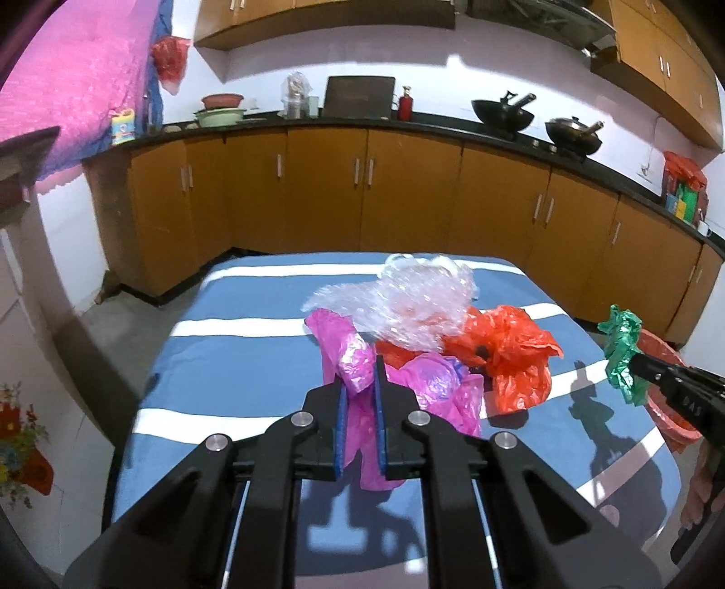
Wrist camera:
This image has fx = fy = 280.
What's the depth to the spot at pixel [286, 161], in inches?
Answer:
45.2
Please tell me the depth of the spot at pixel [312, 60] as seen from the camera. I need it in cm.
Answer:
130.7
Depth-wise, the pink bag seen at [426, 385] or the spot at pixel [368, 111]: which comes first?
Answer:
pink bag seen at [426, 385]
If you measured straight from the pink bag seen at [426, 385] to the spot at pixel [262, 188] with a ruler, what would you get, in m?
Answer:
1.355
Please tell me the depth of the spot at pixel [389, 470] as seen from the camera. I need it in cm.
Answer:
6.1
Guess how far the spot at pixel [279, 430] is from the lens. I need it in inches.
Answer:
2.7
